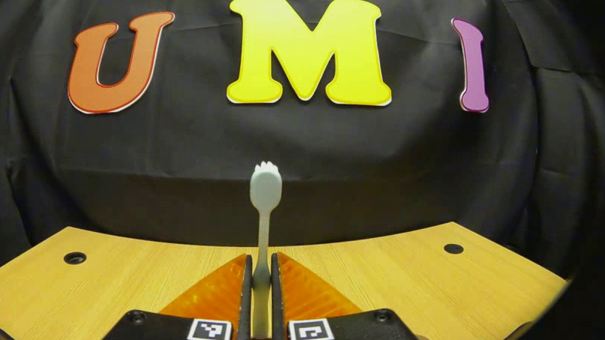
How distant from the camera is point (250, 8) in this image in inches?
15.35

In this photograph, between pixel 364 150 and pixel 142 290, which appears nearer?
pixel 142 290

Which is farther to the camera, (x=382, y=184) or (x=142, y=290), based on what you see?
(x=382, y=184)

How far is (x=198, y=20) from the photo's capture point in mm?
383

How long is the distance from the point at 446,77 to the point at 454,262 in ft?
1.574

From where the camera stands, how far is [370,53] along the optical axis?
0.446 m

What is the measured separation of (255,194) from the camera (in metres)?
0.130

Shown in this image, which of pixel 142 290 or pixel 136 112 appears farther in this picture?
pixel 136 112

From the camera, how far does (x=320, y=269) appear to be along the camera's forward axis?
41.2 cm

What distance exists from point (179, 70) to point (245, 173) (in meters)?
0.271

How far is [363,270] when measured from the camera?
1.340 ft

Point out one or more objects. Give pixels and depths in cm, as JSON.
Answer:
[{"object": "white toothbrush", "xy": [266, 185], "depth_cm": 13.0}]

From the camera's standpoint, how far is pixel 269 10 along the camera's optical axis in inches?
15.63

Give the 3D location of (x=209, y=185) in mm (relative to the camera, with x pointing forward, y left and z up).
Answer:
(423, 172, -35)

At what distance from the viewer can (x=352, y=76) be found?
444 millimetres

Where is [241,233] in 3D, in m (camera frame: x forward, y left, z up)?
(0.464, 0.121, -0.148)

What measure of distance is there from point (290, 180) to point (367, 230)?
0.237 m

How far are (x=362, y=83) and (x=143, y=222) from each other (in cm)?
56.7
